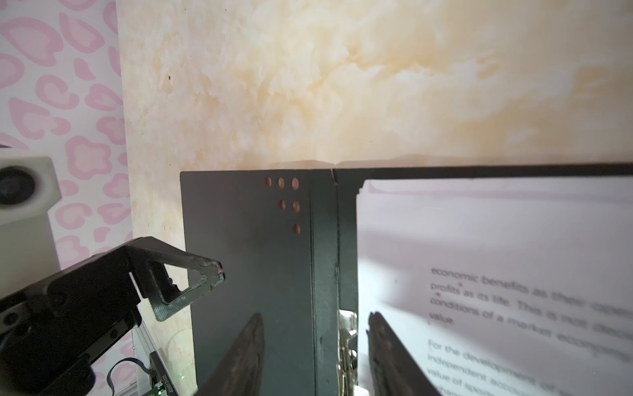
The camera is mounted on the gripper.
Question: Would getting the metal spine clip near (348, 329) to the files near (480, 240) involve moving it closer to the camera or farther from the camera?
Answer: closer

Question: Which horizontal direction in the frame leads the files near (480, 240) to the metal spine clip near (348, 329)?
Answer: left

Question: Image-space vertical direction of the files near (480, 240) relative to the metal spine clip near (348, 329): up or down?
Answer: up

